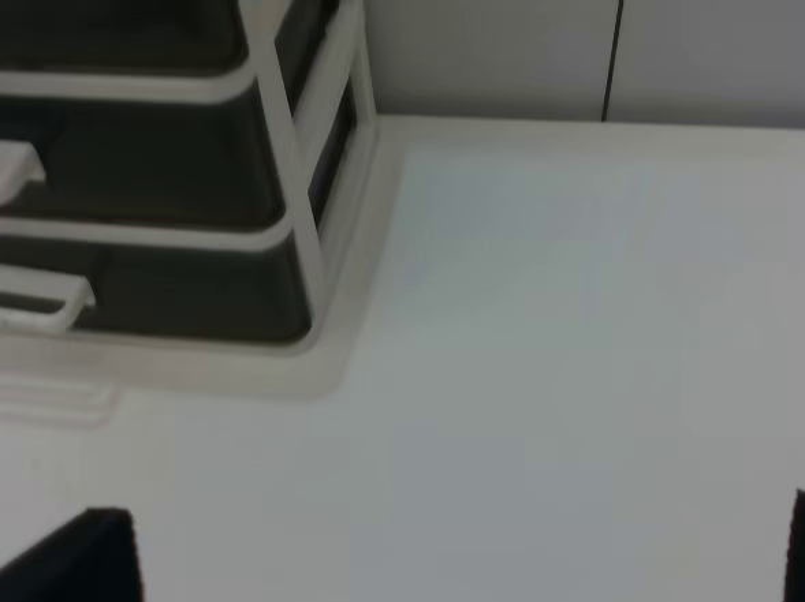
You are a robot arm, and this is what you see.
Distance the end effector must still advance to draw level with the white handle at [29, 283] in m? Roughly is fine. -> The white handle at [29, 283]: 0.33 metres.
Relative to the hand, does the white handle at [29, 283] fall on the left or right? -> Should be left.
